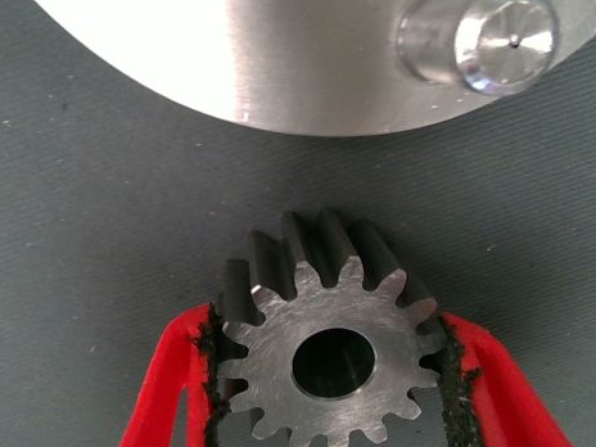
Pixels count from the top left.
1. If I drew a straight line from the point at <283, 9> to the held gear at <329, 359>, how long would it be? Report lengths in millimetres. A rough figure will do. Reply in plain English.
Straight line: 64 mm.
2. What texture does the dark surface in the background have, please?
Fine ribbed lines with small specks
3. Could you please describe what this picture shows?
Red gripper fingers with dark, rough tips hold a metal gear over a dark grey surface, near a round metal plate with a pin standing on it.
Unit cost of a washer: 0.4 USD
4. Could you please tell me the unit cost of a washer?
0.4 USD
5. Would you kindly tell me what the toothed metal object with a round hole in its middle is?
It is a gear.
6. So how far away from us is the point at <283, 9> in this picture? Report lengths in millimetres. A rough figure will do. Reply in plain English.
It's 85 mm away.
